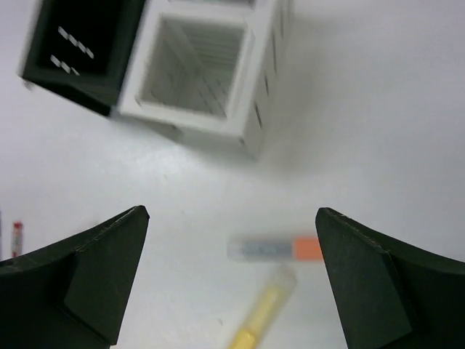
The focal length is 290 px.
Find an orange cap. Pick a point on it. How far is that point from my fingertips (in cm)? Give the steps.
Where the fingertips would meet: pixel (230, 213), depth ≈ 14.9 cm
Orange cap: pixel (306, 249), depth ≈ 29.5 cm
Forward = object depth - fingertip depth = 29.5 - 14.9 = 14.6 cm
Right of the fingertips ≈ 8.0 cm
Down from the fingertips ≈ 5.7 cm
Total distance = √(forward² + right² + down²) = √(14.6² + 8.0² + 5.7²) = 17.6 cm
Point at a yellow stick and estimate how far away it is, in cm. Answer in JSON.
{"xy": [261, 316], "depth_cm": 30.9}
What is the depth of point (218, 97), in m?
0.32
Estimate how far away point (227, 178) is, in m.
0.33
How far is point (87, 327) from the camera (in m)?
0.09
